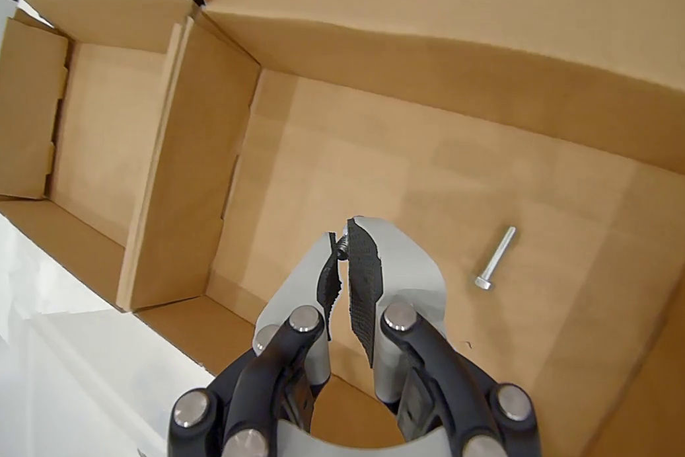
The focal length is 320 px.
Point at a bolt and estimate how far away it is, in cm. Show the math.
Location: (494, 258)
Edge pixels: (480, 288), (511, 226)
Size in pixels = √((511 − 480)² + (288 − 226)²) = 69 px
Actual size ≈ 4.0 cm
Distance from the camera = focal length × actual size / size in pixels = 320 × 4.0 / 69 = 18.6 cm
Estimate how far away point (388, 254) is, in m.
0.104
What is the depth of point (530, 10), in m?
0.132
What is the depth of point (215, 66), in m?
0.220
